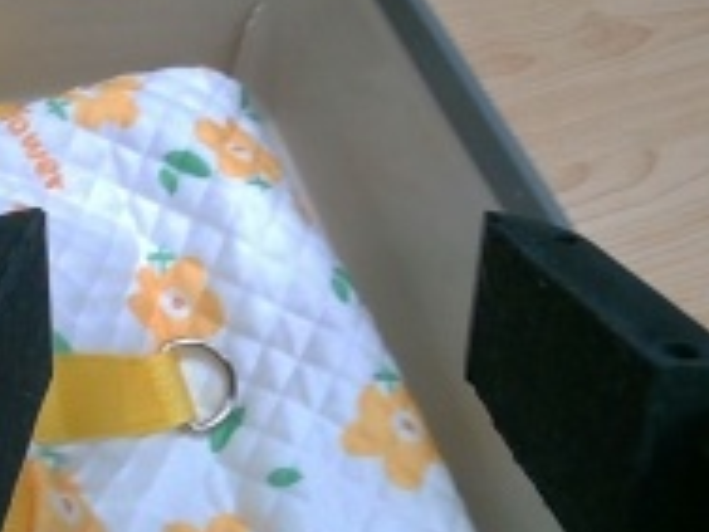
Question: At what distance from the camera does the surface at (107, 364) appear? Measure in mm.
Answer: Its depth is about 189 millimetres.

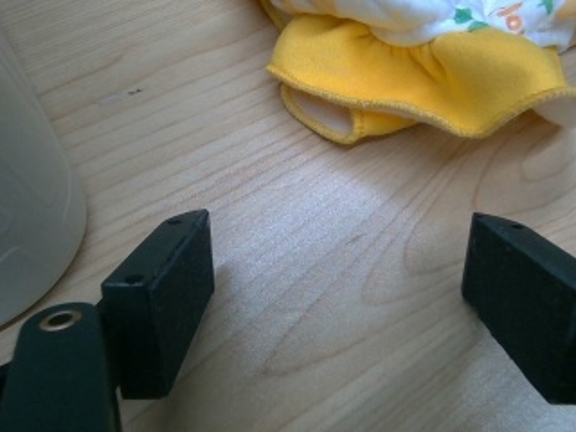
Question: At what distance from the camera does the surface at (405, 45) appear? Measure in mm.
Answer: Its depth is about 119 millimetres.

